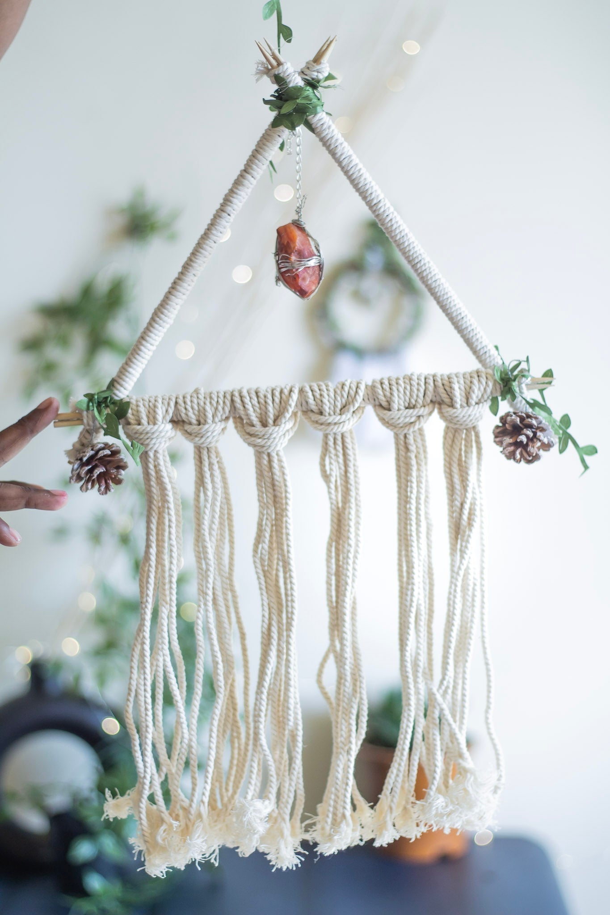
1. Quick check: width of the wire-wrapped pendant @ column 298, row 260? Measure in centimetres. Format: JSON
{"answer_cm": 2.5}
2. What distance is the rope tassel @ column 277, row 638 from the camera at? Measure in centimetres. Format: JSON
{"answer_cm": 43.5}
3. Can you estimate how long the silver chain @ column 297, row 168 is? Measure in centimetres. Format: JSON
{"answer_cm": 5.0}
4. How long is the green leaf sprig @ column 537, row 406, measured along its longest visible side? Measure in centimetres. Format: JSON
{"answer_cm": 7.9}
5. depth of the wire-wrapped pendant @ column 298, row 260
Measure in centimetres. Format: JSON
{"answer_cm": 42.1}
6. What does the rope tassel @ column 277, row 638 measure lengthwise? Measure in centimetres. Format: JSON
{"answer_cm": 25.8}
